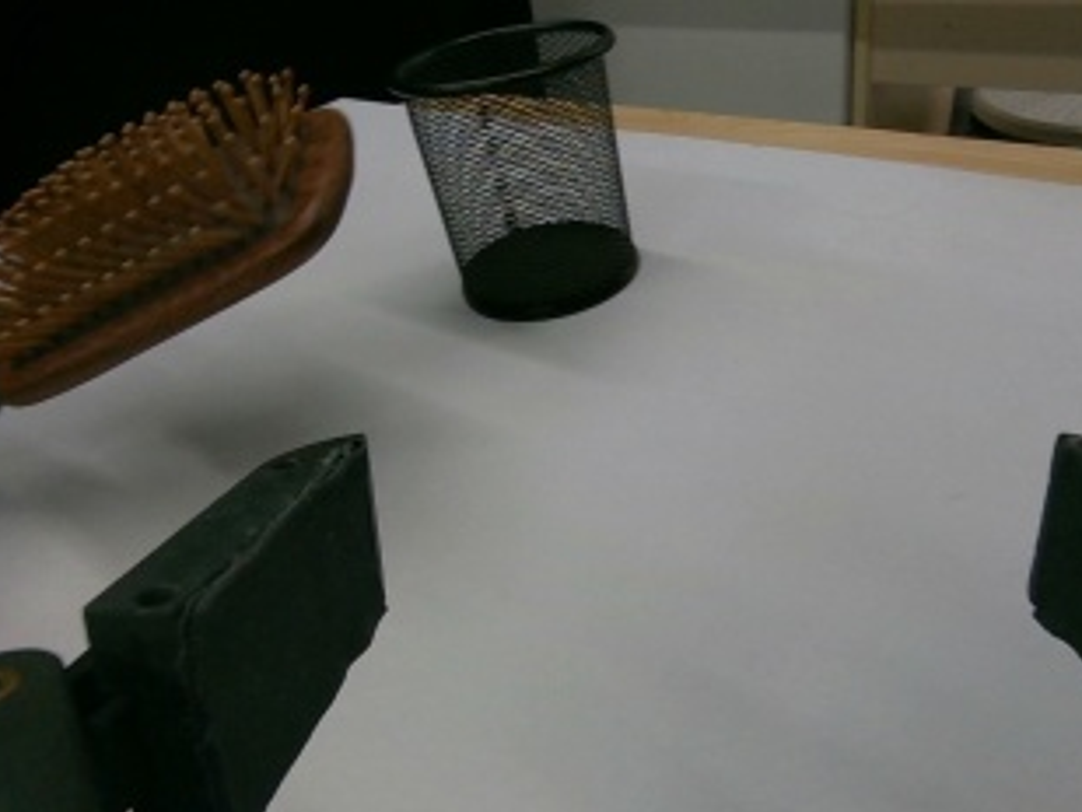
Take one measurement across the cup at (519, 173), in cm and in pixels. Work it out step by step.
Real span ≈ 7.4 cm
Edge pixels: (433, 186), (616, 160)
Span in pixels = sqrt((616 - 433)^2 + (186 - 160)^2) = 185 px
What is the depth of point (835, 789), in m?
0.158
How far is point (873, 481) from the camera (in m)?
0.225
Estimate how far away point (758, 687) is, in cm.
17.9
